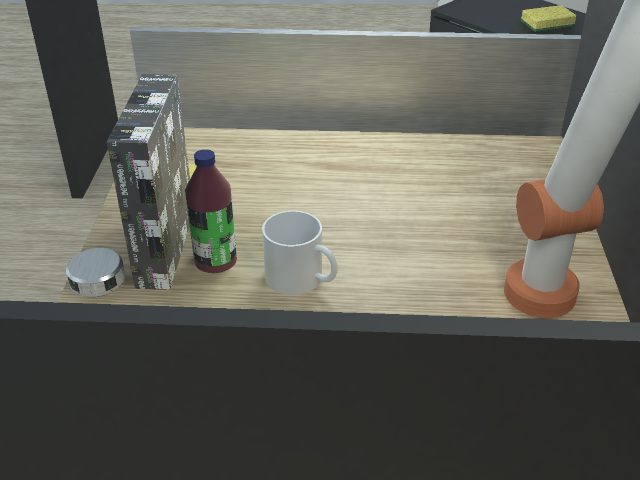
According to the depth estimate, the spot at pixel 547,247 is 44 in from the camera.
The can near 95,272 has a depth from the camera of 47 in.
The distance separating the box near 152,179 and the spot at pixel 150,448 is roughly 19 in.
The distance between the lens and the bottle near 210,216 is 46 in.
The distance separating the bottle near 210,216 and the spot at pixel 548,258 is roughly 19 in.
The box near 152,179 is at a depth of 43 in.
